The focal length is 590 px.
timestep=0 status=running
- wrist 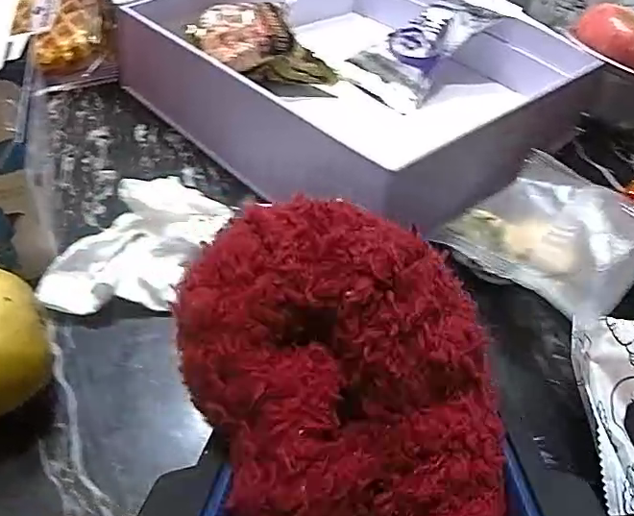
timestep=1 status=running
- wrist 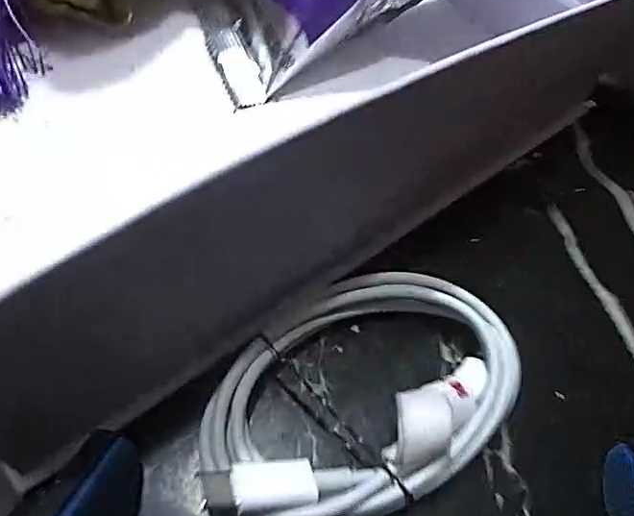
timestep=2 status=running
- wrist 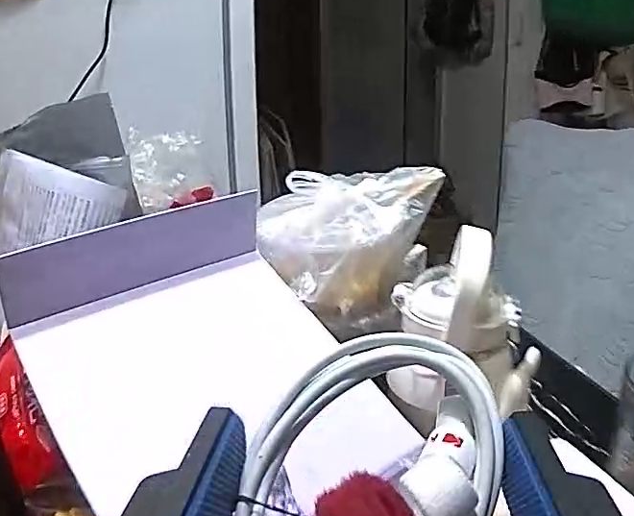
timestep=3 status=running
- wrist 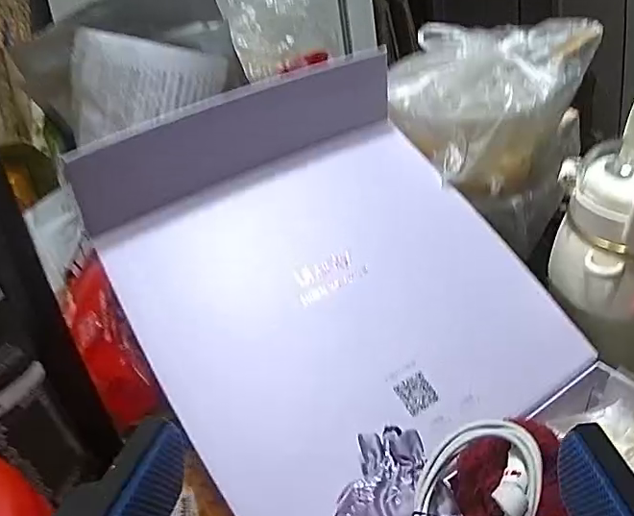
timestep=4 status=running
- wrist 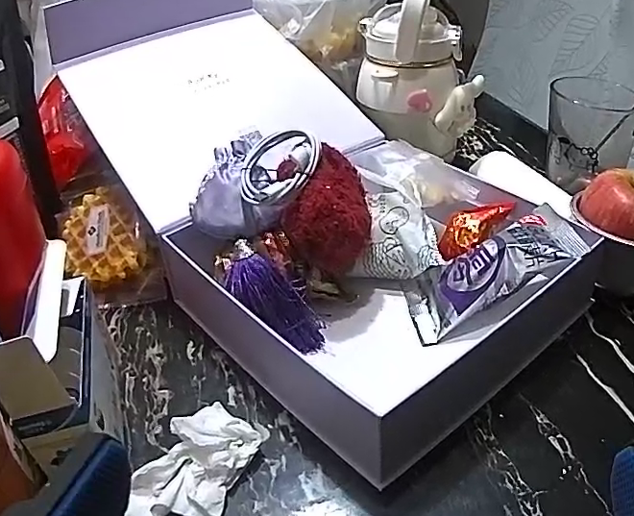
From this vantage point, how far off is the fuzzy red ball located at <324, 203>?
37.4 centimeters from the camera.
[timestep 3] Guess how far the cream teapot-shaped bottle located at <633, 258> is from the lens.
Depth: 30.4 centimeters.
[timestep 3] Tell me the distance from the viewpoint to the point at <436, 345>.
Looks like 31.8 centimeters.
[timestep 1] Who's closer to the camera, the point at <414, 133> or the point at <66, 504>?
The point at <66, 504>, I think.
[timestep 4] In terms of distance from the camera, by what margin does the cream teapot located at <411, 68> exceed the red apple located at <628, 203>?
13.2 centimeters, approximately.
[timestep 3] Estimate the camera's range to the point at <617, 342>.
Roughly 32.8 centimeters.
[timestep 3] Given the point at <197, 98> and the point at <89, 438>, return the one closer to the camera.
The point at <89, 438> is nearer the lens.
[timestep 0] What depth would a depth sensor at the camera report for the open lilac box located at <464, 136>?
It's 25.0 centimeters away.
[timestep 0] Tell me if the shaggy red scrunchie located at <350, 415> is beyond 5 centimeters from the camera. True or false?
true
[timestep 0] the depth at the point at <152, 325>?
The camera is 23.4 centimeters from the point at <152, 325>.
